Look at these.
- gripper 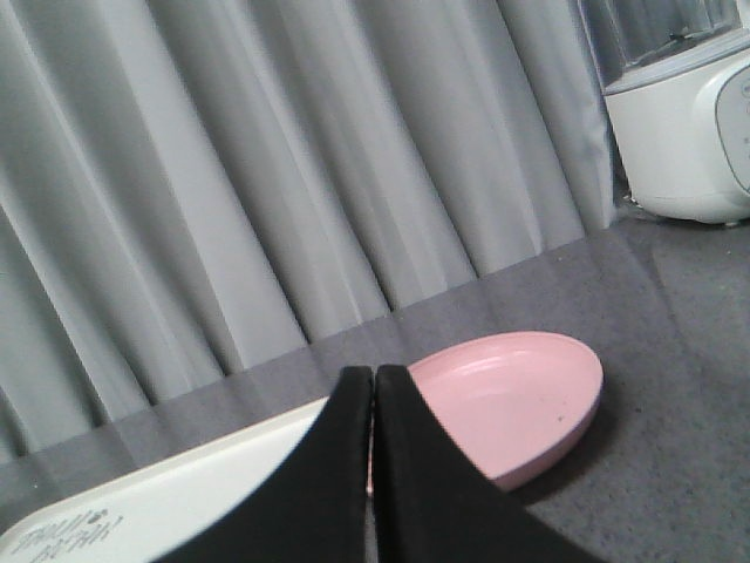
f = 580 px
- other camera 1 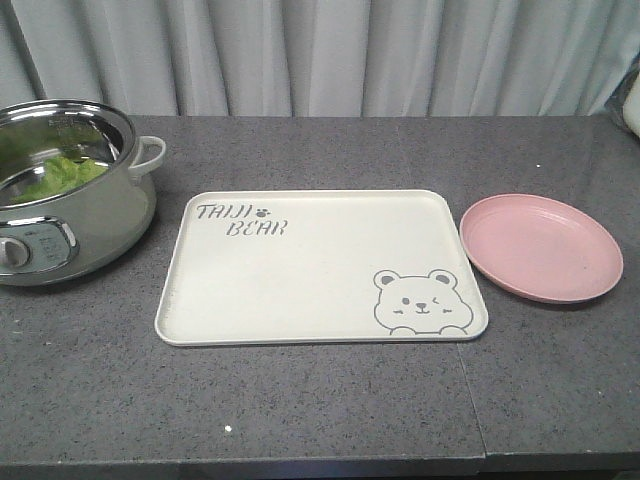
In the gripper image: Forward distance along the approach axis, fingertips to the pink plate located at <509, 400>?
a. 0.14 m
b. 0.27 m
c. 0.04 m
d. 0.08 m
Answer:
b
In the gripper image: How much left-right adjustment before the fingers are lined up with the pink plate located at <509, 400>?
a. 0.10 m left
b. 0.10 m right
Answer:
b
